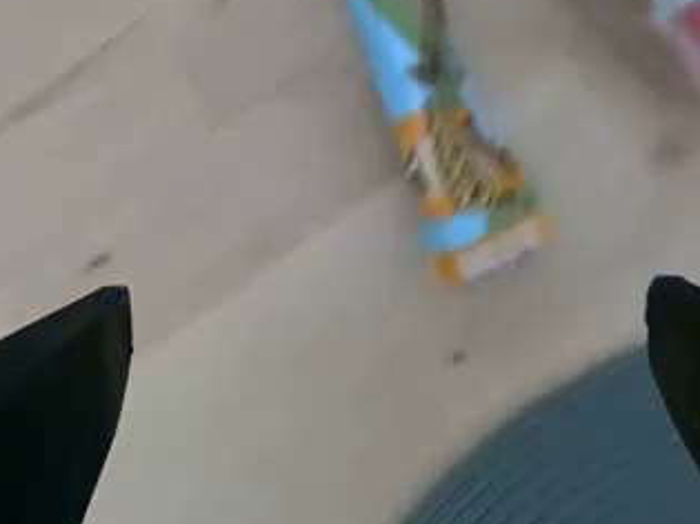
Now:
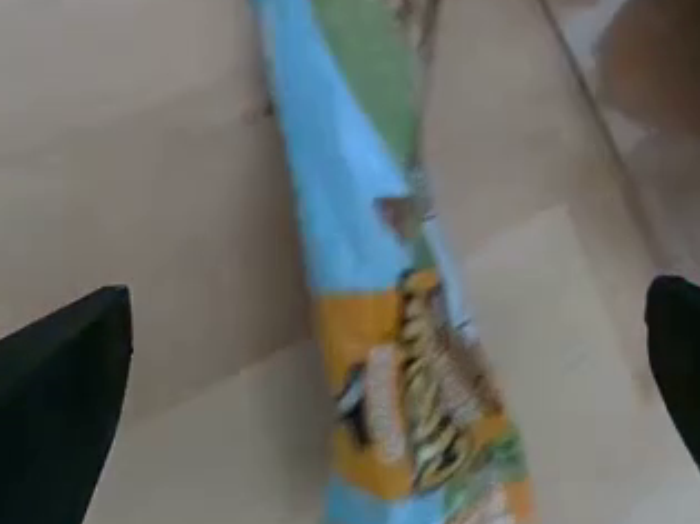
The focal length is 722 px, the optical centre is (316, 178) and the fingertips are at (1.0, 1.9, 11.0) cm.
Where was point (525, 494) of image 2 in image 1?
[548, 223]
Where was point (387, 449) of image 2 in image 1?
[435, 190]
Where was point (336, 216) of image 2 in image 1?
[389, 80]
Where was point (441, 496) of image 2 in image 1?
[481, 219]
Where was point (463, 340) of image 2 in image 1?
[493, 144]
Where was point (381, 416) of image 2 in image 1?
[428, 173]
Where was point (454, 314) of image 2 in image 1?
[484, 130]
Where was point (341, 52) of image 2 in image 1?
[379, 4]
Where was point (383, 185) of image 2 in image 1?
[407, 58]
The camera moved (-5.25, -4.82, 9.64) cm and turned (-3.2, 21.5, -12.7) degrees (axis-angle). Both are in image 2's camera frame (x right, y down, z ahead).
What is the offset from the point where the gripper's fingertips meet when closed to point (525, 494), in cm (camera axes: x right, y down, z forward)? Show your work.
In image 1: (548, 223)
Lens distortion: small
Without the rotation = (548, 223) rotated by (3.2, -21.5, 12.7) degrees = (261, 200)
Parallax in y = 200 - 494 = -294 px
Pixels from centre = 200 - 178 = 22 px
Depth = (focal length · move down - pixels from centre · move ahead) / parallax = (722 · (-4.82) - 22 · 9.64) / (-294) = (-3480.04 - 212.08) / (-294) = -3692.12 / (-294) = 12.6 cm
Right of the camera = (x - centre x) · depth / focal length = (525 - 316) · 12.6 / 722 = 3.6 cm
Down from the camera = (y - centre y) · depth / focal length = (494 - 178) · 12.6 / 722 = 5.5 cm
From the fingertips = (right, down, depth) - fingertips = (3.6, 5.5, 12.6) - (1.0, 1.9, 11.0) = (2.6, 3.6, 1.6) cm
Between the fingers? no
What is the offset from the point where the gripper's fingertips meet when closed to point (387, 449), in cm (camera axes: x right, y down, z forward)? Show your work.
In image 1: (435, 190)
Lens distortion: small
Without the rotation = (435, 190) rotated by (3.2, -21.5, 12.7) degrees = (162, 145)
Parallax in y = 145 - 449 = -304 px
Pixels from centre = 145 - 178 = -33 px
Depth = (focal length · move down - pixels from centre · move ahead) / parallax = (722 · (-4.82) - (-33) · 9.64) / (-304) = (-3480.04 - (-318.12)) / (-304) = -3161.92 / (-304) = 10.4 cm
Right of the camera = (x - centre x) · depth / focal length = (387 - 316) · 10.4 / 722 = 1.0 cm
Down from the camera = (y - centre y) · depth / focal length = (449 - 178) · 10.4 / 722 = 3.9 cm
From the fingertips = (right, down, depth) - fingertips = (1.0, 3.9, 10.4) - (1.0, 1.9, 11.0) = (0.0, 2.0, -0.6) cm
Between the fingers? maybe
